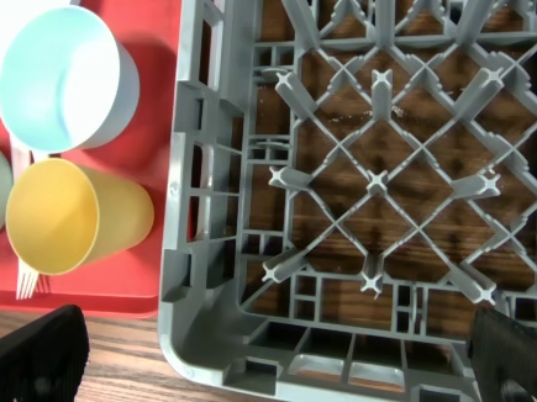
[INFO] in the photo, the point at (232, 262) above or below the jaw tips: above
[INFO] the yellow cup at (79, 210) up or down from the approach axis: down
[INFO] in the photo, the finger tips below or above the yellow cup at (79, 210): below
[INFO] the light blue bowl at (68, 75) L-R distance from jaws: left by 7.7 in
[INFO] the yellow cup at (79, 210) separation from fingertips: 10.7 in
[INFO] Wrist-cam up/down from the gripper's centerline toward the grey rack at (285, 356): down
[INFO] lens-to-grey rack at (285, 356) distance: 9.2 in
